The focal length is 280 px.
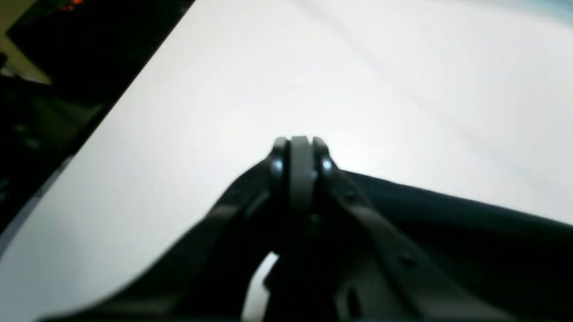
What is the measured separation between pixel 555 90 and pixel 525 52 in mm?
64

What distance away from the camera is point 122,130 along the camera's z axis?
1.014 feet

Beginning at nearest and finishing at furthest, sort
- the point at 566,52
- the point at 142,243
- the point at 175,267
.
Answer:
the point at 175,267, the point at 142,243, the point at 566,52

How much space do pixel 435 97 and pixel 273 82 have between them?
183 mm

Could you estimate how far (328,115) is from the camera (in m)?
0.302

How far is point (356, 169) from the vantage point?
265mm

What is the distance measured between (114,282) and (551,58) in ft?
1.705

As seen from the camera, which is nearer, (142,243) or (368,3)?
(142,243)

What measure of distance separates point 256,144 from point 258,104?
5.4cm

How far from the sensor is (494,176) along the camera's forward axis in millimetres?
251

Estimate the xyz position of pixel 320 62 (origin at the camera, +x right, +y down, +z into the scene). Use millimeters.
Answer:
(42, -122, 347)

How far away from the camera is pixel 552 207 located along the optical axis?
0.759ft

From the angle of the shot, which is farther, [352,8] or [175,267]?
[352,8]

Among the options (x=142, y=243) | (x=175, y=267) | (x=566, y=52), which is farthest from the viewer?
(x=566, y=52)

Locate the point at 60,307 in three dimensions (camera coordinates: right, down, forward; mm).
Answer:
(-180, 117, 218)

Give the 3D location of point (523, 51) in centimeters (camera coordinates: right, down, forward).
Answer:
(29.0, -13.4, 33.4)

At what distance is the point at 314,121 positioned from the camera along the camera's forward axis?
298 mm

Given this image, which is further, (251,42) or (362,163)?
(251,42)

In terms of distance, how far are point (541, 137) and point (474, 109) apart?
66mm

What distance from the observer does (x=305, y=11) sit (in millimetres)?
402

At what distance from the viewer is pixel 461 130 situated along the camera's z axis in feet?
0.916

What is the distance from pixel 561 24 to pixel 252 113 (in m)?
0.424

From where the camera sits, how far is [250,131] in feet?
0.976
